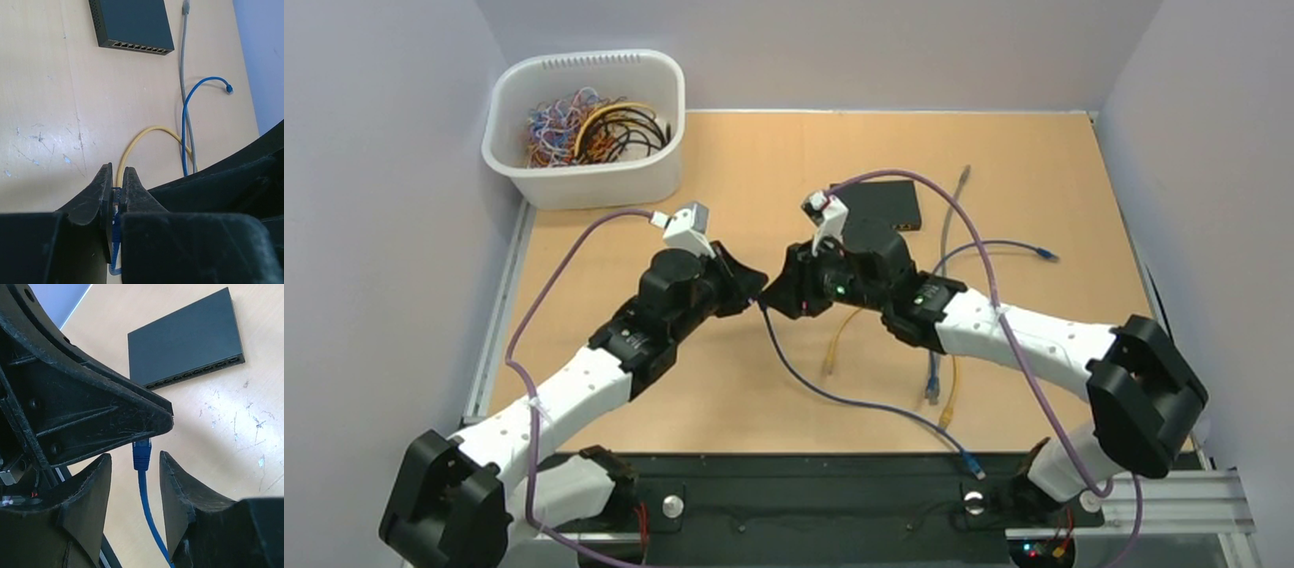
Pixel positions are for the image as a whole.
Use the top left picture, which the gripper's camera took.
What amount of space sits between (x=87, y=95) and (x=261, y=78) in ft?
1.968

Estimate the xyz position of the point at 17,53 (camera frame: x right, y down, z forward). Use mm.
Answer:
(-147, -105, 265)

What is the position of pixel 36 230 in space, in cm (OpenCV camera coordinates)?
(-1.5, 1.3, 3.2)

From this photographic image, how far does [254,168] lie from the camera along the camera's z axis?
14.4cm

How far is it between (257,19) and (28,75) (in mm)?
709

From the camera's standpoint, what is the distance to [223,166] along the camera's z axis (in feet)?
0.493

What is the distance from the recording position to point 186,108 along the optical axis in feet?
1.465

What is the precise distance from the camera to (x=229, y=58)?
649 millimetres

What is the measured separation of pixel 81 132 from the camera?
0.307 meters

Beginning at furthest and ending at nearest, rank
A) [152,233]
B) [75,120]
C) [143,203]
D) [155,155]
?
[155,155], [75,120], [143,203], [152,233]

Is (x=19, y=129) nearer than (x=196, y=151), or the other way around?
(x=19, y=129)

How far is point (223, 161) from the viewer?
6.08 inches

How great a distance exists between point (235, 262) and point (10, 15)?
334 millimetres

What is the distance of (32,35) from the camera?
0.281 meters

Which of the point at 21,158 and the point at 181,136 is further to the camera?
the point at 181,136

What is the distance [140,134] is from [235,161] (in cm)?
23.4

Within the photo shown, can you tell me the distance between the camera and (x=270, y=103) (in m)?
0.706
